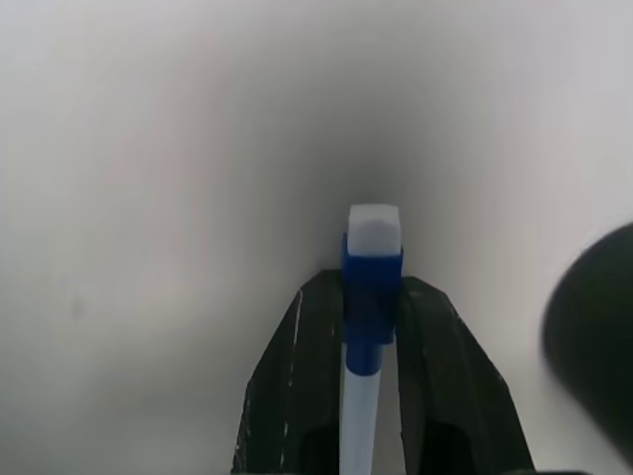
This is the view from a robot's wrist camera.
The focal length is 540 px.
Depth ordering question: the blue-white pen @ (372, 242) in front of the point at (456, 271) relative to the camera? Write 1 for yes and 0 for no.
1
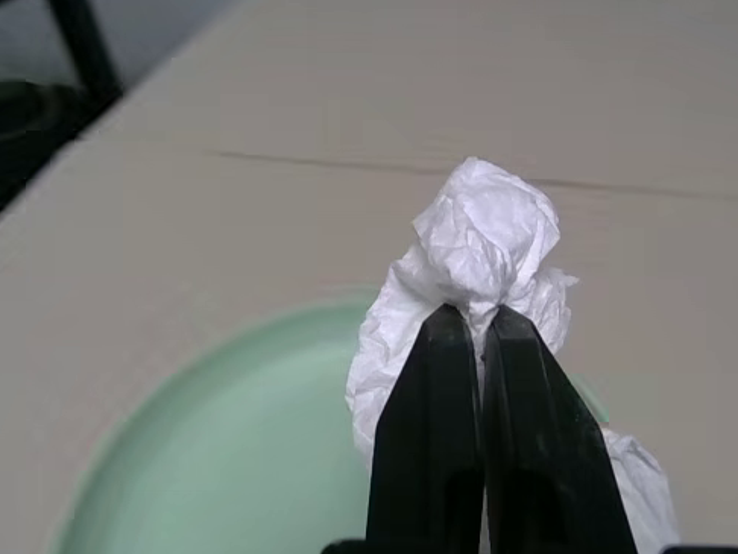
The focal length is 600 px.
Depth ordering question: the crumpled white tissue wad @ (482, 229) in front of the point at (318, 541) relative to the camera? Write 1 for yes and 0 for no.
1
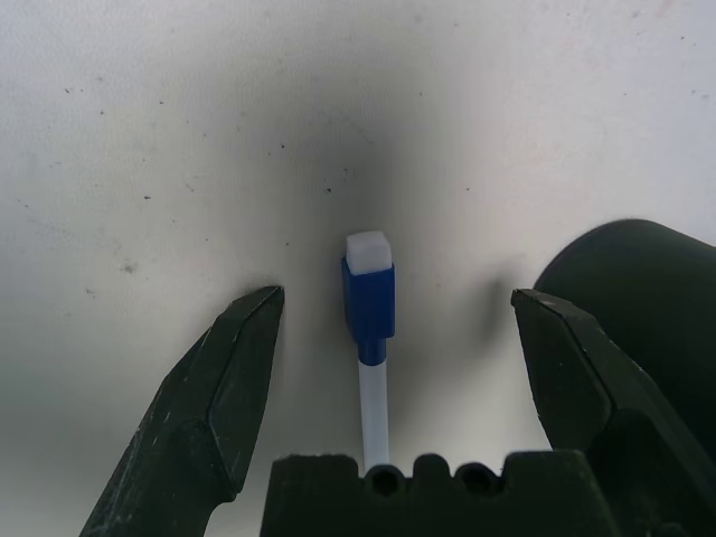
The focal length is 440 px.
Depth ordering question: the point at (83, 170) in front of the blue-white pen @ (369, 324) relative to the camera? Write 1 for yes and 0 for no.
1
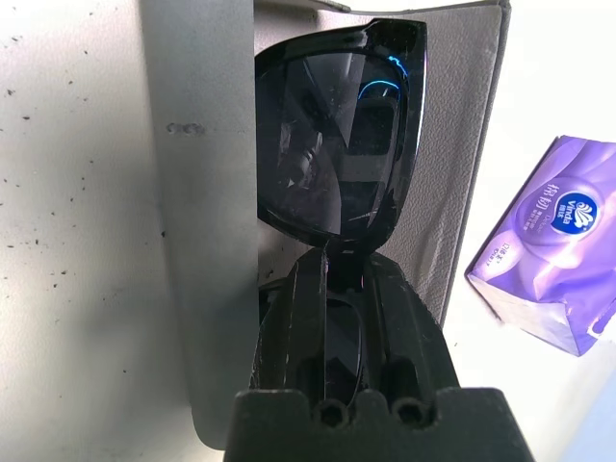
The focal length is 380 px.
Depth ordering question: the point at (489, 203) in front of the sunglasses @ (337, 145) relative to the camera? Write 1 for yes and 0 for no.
0
